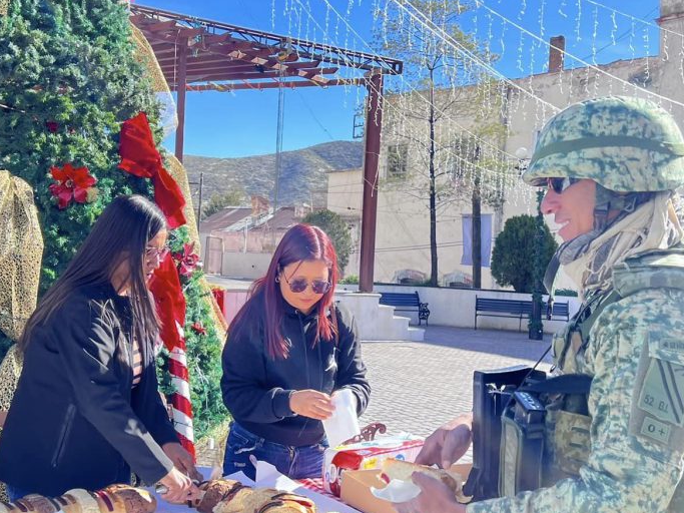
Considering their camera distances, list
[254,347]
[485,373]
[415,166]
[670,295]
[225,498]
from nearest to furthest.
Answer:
1. [670,295]
2. [485,373]
3. [225,498]
4. [254,347]
5. [415,166]

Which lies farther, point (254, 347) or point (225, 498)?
point (254, 347)

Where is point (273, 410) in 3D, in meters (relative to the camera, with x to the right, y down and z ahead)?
(-0.27, 0.60, 3.16)

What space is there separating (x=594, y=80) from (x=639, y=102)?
75.7 feet

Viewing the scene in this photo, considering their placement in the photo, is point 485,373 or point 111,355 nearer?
point 485,373

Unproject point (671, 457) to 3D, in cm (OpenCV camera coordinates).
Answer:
(59, 36, 152)

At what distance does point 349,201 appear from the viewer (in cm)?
3988

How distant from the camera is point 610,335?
161 centimetres

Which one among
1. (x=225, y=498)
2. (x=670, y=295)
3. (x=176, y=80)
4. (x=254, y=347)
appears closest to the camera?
(x=670, y=295)

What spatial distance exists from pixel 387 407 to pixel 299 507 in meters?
7.37

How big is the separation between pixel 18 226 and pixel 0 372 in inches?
26.0

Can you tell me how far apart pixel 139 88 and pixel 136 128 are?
9.5 inches

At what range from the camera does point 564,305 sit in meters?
19.8

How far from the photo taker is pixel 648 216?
5.71ft

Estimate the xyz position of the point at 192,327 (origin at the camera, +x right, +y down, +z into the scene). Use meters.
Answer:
(-0.82, 0.39, 4.38)

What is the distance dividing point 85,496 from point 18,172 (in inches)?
72.2

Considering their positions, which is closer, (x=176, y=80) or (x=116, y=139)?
(x=116, y=139)

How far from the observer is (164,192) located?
403 cm

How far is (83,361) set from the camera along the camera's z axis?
2.50 meters

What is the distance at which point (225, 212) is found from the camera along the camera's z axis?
7074cm

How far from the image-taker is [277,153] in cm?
1611

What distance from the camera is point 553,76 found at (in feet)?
83.6

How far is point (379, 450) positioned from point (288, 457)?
1.64ft
